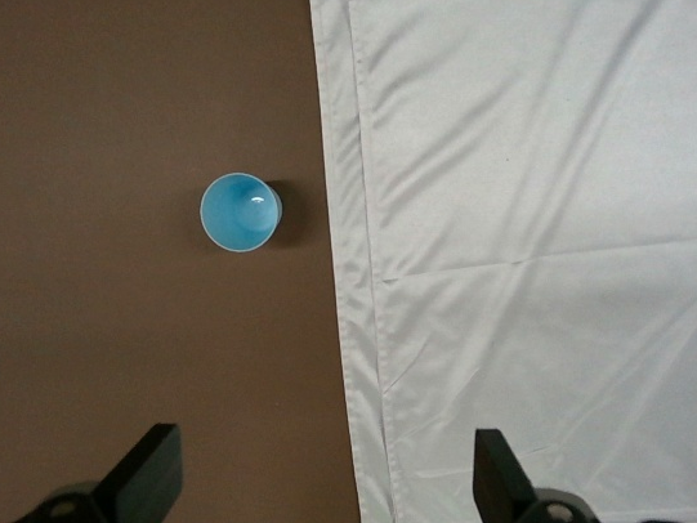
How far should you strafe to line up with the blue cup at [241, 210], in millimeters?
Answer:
125 mm to the left
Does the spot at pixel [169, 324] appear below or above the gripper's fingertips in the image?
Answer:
Above
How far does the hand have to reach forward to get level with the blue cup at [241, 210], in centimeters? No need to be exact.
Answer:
Approx. 41 cm
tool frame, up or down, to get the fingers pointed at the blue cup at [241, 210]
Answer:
Up
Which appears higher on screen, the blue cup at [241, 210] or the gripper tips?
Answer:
The blue cup at [241, 210]
